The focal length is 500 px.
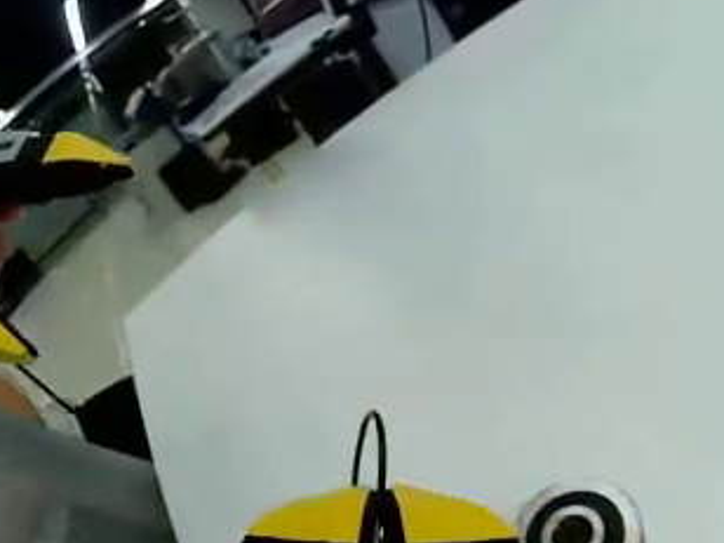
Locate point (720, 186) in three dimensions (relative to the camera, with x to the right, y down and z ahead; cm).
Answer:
(18.8, -4.2, 21.0)

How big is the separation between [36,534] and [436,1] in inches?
83.59

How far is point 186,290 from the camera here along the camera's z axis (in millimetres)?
484

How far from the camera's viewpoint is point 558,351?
202 mm

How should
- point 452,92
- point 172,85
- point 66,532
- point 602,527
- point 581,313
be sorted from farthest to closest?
point 172,85
point 452,92
point 66,532
point 581,313
point 602,527

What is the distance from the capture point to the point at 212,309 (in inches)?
16.39

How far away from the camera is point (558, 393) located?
0.187 m

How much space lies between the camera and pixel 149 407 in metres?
0.351

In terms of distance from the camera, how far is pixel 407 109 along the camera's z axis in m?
0.549

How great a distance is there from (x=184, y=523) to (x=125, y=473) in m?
0.079

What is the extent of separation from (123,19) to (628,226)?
5.413 m

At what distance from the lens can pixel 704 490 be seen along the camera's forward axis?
123 millimetres

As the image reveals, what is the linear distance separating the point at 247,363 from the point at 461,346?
0.154 m

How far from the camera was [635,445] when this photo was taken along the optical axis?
15.0cm

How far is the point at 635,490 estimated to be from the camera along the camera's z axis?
13.9cm

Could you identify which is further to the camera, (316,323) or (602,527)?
(316,323)

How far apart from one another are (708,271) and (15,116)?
5770 millimetres

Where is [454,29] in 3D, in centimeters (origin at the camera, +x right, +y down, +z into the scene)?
(39.2, -103.2, 192.0)

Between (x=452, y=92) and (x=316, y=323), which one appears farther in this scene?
(x=452, y=92)

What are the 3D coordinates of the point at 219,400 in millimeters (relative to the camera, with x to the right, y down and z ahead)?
(-93, 85, 309)

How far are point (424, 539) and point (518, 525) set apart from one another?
0.247 ft

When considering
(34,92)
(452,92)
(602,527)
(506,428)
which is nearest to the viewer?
(602,527)

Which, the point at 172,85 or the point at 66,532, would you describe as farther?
the point at 172,85
